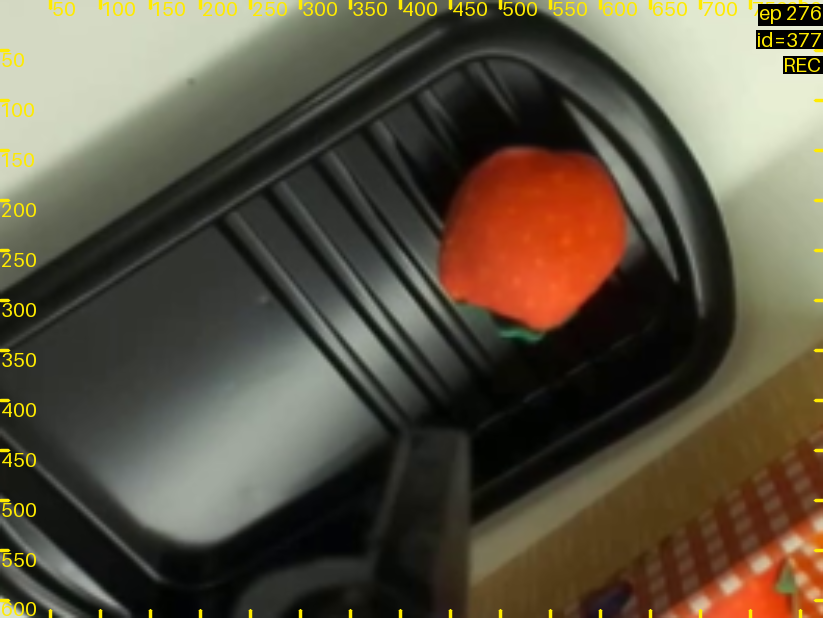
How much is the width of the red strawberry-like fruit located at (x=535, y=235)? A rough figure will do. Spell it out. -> five centimetres
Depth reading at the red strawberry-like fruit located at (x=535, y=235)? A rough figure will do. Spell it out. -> thirty-eight centimetres
